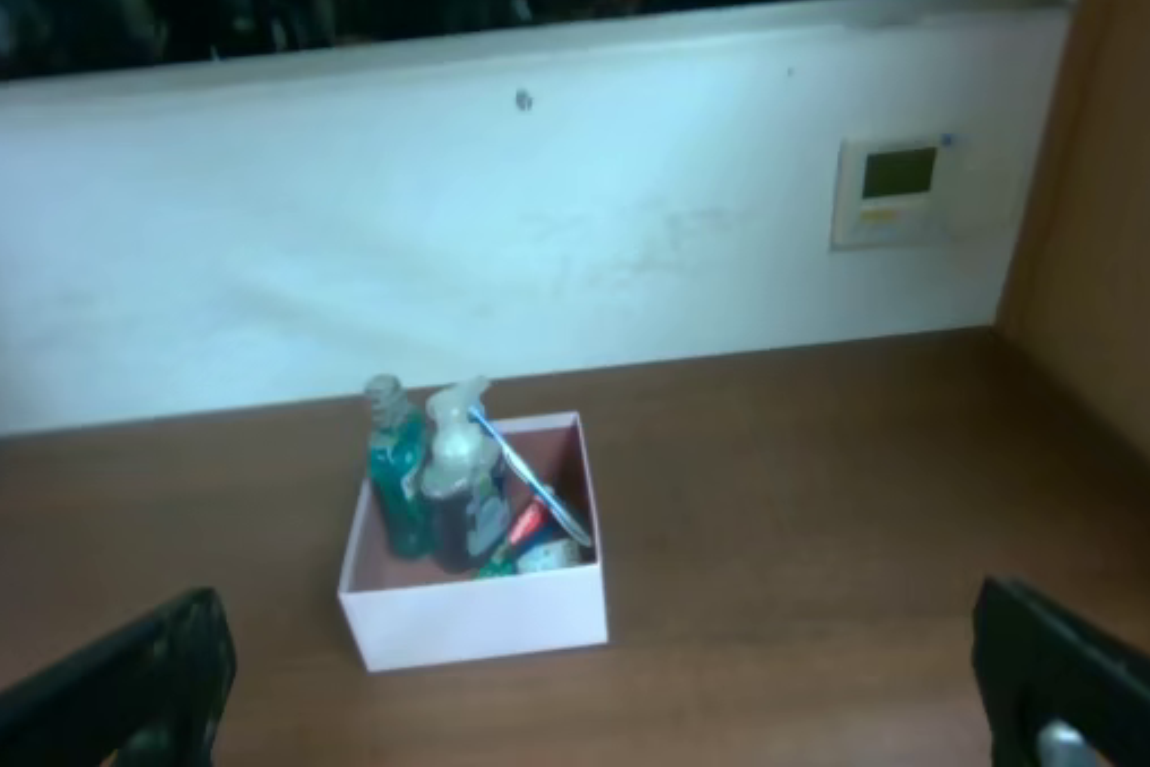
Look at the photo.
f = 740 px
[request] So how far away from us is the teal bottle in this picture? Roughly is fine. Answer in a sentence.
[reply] The z-distance from the camera to the teal bottle is 0.63 m.
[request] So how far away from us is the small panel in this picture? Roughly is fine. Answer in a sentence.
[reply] The z-distance from the camera to the small panel is 0.82 m.
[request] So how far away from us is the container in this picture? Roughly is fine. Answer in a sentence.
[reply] The z-distance from the camera to the container is 0.55 m.
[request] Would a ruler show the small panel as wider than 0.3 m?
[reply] no
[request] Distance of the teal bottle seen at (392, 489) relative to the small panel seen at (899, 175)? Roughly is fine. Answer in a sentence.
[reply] The direct distance between the small panel and the teal bottle works out to 0.64 m.
